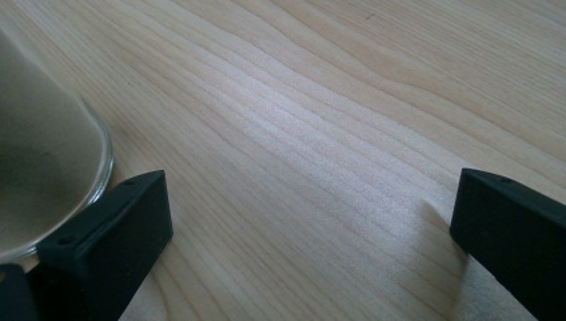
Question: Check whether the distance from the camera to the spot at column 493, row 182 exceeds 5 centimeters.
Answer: Yes.

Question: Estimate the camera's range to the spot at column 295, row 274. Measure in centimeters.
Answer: It's 11.4 centimeters away.

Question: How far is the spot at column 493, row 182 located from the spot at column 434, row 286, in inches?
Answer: I'd say 2.1 inches.

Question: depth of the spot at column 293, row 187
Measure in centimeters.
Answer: It's about 13.1 centimeters away.

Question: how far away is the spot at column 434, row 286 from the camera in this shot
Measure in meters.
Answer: 0.111 meters or so.

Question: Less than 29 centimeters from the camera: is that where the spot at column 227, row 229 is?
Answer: Yes.

